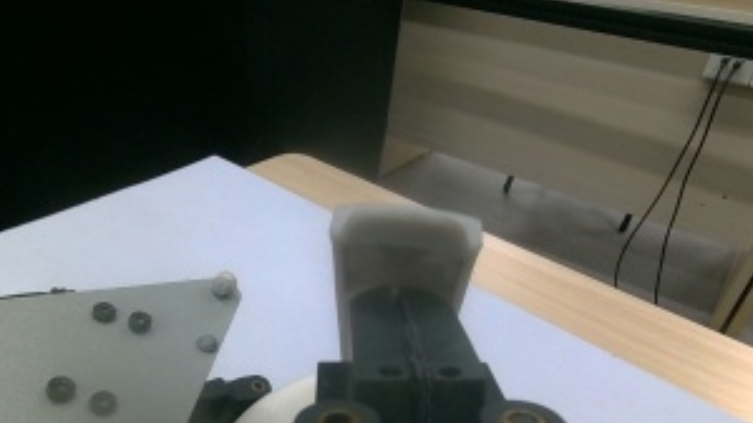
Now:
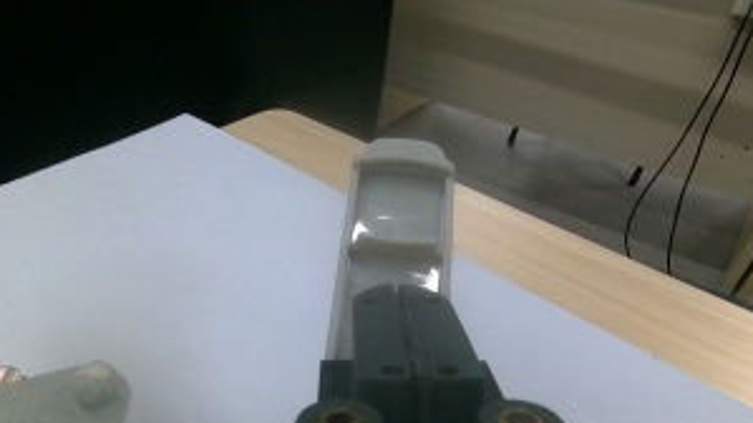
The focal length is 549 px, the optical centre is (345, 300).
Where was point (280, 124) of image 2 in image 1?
[297, 166]
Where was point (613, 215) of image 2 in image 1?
[604, 259]
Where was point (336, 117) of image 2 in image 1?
[341, 163]
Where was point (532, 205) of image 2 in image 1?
[527, 249]
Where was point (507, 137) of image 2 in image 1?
[503, 185]
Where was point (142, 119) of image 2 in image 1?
[165, 162]
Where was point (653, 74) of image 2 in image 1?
[635, 128]
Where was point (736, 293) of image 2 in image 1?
[723, 334]
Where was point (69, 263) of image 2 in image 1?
[121, 274]
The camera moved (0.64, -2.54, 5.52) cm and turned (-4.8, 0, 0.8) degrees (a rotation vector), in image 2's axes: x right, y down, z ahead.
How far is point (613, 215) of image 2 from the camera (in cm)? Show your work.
Same point in image 1: (604, 259)
Lens distortion: small
Corrected for the turn = (604, 259) rotated by (4.8, 0, -0.8) degrees = (606, 209)
Shift in x = 606 - 613 = -7 px, too small to triangulate
Depth ~ 156.3 cm
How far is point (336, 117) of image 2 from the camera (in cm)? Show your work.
Same point in image 1: (341, 163)
Lens distortion: small
Corrected for the turn = (341, 163) rotated by (4.8, 0, -0.8) degrees = (339, 113)
Shift in y = 113 - 117 = -4 px, too small to triangulate
Depth ~ 121.2 cm
